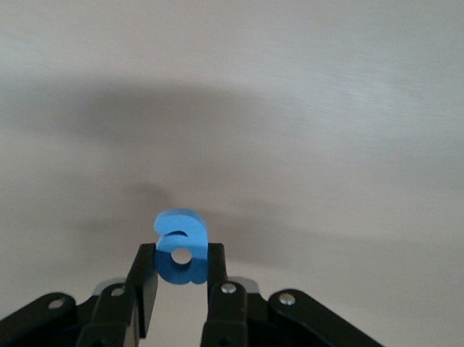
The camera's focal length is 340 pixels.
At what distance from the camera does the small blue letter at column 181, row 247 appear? Around 14 cm.
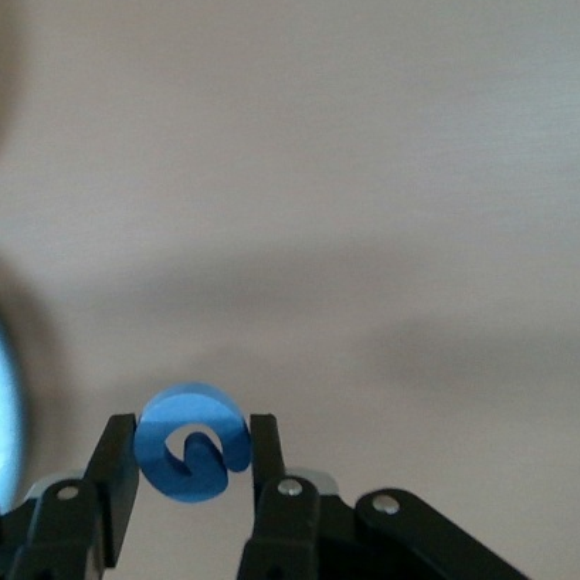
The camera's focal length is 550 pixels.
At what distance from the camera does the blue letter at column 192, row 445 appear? Around 14 cm.
